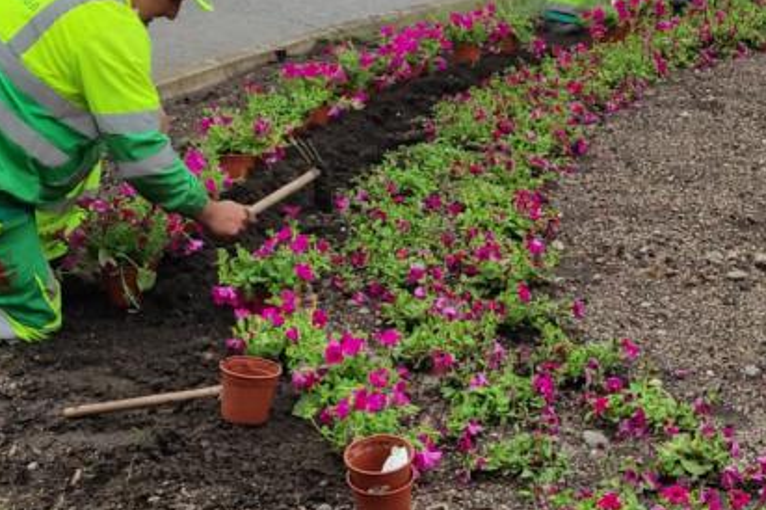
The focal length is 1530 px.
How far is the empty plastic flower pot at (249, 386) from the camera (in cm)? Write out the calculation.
Opposite edges: (248, 355), (248, 426)
Physical span ≈ 19.1 cm
Span in pixels = 426 - 355 = 71 px
Distance = focal length × physical span / span in pixels = 1530 × 19.1 / 71 = 411.6 cm
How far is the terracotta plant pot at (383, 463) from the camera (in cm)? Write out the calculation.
Opposite edges: (342, 462), (415, 462)
Physical span ≈ 17.9 cm
Span in pixels = 415 - 342 = 73 px
Distance = focal length × physical span / span in pixels = 1530 × 17.9 / 73 = 375.2 cm
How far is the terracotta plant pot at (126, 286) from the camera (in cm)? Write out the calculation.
Opposite edges: (99, 280), (154, 280)
Physical span ≈ 17.8 cm
Span in pixels = 154 - 99 = 55 px
Distance = focal length × physical span / span in pixels = 1530 × 17.8 / 55 = 495.2 cm
